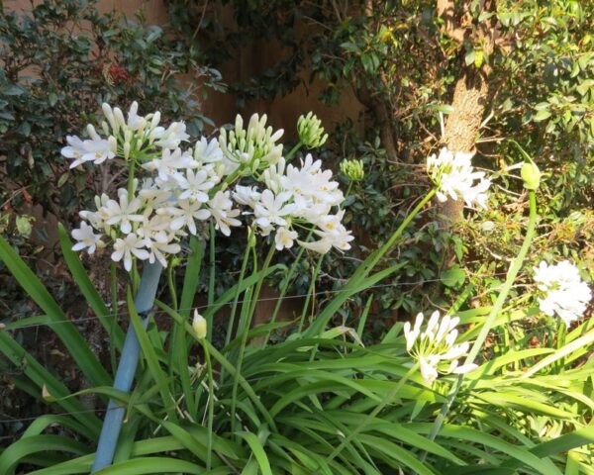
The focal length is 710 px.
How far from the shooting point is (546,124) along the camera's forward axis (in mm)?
3061

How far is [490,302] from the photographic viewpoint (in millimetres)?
3027

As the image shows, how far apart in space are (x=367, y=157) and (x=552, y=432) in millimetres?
1536

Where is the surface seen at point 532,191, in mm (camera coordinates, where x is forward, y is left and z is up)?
(1469, -490, 96)

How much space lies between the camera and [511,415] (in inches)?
68.2

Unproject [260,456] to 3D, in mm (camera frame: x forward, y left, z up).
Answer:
(1249, 64, -388)

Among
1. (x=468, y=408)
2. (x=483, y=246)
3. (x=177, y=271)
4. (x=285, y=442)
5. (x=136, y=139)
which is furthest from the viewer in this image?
(x=483, y=246)

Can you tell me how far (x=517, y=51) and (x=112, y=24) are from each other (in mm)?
1698

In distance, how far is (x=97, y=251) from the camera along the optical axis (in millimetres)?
1780

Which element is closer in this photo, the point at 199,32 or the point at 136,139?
the point at 136,139

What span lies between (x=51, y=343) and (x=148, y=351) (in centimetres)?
80

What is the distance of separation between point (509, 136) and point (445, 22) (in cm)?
67

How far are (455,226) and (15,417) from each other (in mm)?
1951

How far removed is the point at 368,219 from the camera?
297 cm

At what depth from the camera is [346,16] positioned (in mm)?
3053

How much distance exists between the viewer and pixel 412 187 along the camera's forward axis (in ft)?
10.4

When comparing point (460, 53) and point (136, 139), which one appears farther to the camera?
point (460, 53)

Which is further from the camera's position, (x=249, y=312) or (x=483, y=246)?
(x=483, y=246)

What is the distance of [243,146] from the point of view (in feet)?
3.96

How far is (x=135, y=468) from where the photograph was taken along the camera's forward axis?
1217 mm

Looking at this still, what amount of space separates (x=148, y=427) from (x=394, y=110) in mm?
2197

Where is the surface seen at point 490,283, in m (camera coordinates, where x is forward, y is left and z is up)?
(2.97, -0.82, -0.19)

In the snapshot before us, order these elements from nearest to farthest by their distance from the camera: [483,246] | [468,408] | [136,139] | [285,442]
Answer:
[136,139] → [285,442] → [468,408] → [483,246]
